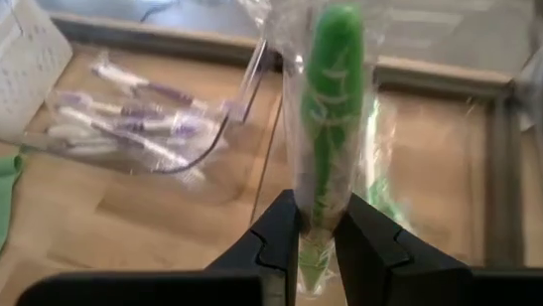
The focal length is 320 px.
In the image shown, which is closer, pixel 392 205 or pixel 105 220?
pixel 392 205

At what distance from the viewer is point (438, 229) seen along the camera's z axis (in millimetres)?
245

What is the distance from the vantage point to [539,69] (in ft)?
0.856

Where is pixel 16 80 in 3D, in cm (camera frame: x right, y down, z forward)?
(-25.1, -7.1, 32.6)

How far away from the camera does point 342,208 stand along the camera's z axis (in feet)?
0.282

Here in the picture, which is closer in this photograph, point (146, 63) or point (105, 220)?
point (105, 220)

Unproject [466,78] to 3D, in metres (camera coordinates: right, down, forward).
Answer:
(0.173, -0.066, 0.273)

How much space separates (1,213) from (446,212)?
0.393 m

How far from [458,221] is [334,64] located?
0.777 feet

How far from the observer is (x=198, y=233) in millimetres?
276

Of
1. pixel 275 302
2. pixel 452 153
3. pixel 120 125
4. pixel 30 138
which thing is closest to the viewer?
pixel 275 302

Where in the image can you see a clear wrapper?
[331,96]

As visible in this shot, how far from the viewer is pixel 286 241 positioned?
0.225 feet

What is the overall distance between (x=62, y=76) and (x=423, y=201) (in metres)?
0.402

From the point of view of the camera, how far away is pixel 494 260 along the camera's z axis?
0.730ft

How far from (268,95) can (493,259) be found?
0.232 m

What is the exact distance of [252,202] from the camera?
0.280m

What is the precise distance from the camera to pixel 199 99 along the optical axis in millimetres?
326
